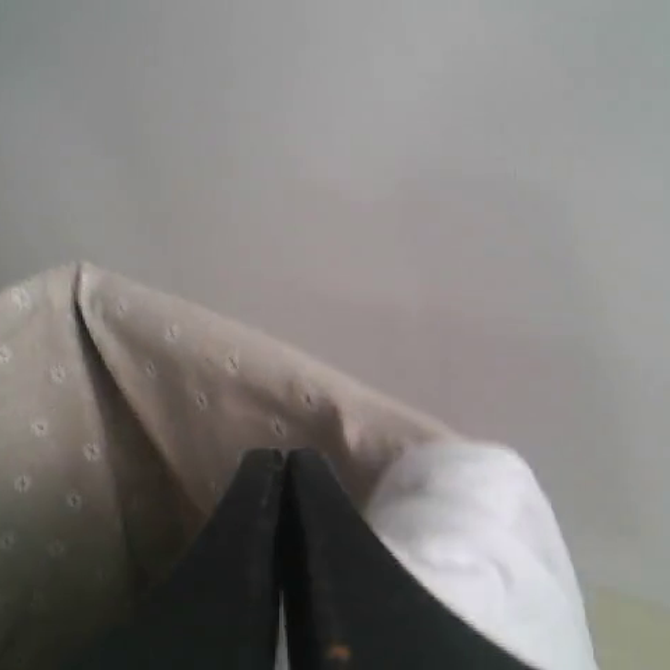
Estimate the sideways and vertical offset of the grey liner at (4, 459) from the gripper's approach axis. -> 0.154 m to the left, 0.143 m down
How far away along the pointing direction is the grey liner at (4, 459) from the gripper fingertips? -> roughly 0.236 m
